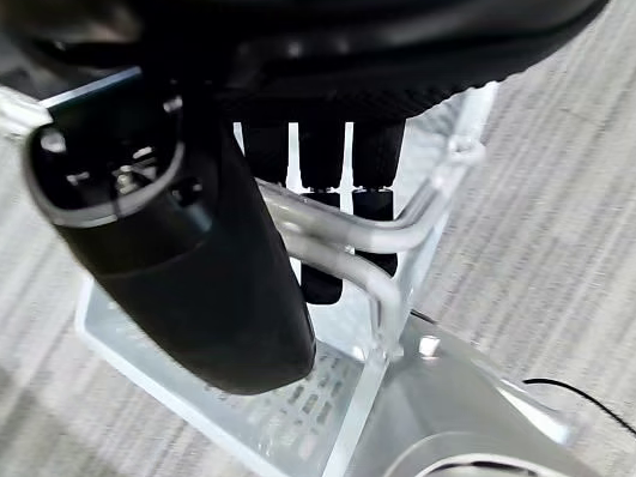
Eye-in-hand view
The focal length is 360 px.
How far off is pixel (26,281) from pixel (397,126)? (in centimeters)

I'd say 87.2 centimeters.

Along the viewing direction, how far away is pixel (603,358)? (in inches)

Looks like 21.9 inches.

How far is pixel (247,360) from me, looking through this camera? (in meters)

Maybe 0.077 meters.

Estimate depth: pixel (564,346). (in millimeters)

The depth is 564 millimeters.

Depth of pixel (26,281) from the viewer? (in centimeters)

Roughly 70.8 centimeters from the viewpoint.

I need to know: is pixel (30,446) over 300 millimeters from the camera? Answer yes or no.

yes

